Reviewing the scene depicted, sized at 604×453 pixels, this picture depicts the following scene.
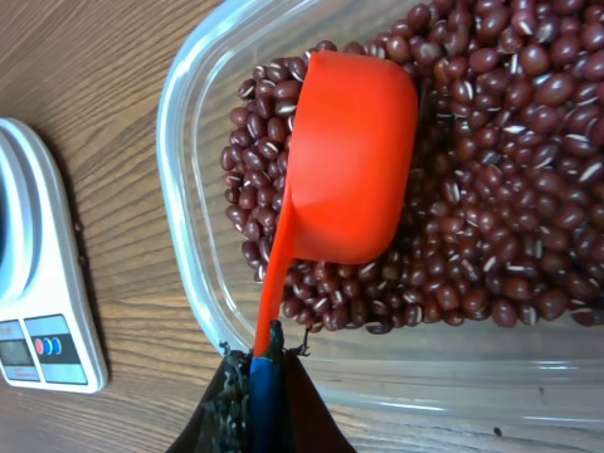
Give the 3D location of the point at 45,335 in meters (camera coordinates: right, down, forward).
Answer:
(-0.194, 0.083, 0.295)

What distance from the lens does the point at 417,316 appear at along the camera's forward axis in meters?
0.124

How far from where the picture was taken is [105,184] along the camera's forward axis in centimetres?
27.1

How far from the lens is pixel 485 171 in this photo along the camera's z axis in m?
0.111

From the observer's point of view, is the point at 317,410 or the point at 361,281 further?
the point at 361,281

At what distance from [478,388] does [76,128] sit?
0.959 ft

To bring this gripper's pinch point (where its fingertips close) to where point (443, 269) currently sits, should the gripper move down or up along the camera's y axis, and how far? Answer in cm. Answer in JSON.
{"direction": "up", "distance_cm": 2.2}

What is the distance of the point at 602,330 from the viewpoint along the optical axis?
0.462ft

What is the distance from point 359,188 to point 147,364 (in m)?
0.229

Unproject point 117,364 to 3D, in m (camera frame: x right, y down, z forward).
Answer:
(-0.133, 0.100, 0.285)

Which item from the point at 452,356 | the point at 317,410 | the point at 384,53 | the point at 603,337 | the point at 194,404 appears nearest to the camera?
the point at 317,410

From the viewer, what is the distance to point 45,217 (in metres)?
0.273

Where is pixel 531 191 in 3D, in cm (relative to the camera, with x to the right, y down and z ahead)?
(5.8, -0.9, 10.8)

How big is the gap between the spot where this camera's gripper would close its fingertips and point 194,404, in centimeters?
18.1

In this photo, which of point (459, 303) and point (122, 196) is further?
point (122, 196)

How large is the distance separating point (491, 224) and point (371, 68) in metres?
0.052

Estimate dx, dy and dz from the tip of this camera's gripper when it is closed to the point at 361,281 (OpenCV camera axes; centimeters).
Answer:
(2.5, -1.8, 3.3)

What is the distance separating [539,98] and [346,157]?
2.06 inches

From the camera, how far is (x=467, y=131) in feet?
0.375

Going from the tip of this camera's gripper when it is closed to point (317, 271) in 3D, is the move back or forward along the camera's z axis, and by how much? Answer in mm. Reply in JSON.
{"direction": "forward", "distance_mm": 37}

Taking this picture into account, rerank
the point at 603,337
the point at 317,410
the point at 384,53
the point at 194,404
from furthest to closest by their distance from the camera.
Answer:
the point at 194,404, the point at 603,337, the point at 384,53, the point at 317,410

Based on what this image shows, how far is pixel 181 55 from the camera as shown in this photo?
122 mm

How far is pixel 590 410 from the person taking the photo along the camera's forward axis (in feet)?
0.476

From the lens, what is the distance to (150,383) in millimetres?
268

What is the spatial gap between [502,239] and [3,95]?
15.80 inches

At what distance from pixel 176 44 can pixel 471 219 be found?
19.0cm

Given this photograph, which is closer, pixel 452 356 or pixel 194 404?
pixel 452 356
